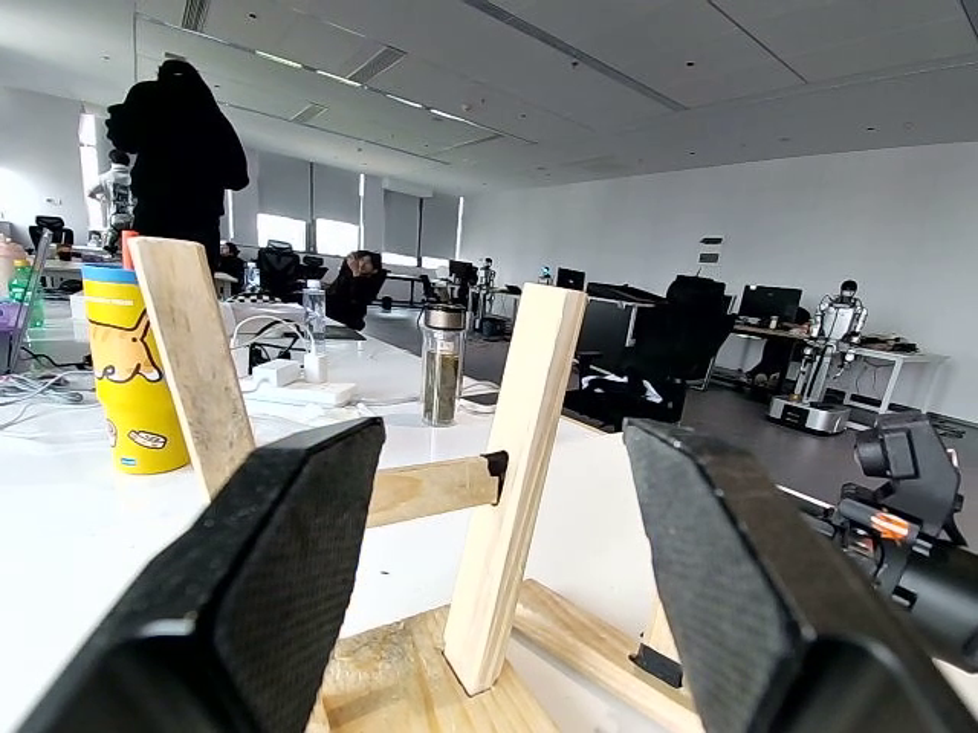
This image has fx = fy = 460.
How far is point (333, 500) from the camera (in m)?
0.077
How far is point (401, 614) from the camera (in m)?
0.321
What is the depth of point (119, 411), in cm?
46.2
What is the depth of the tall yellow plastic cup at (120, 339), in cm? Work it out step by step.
Actual size ~ 20.7 cm
Endpoints: (102, 265), (154, 472)
Apparent size = sqrt((154 - 102)**2 + (472 - 265)**2) = 213 px
Distance = focal length * actual size / apparent size = 460 * 20.7 / 213 = 44.7 cm
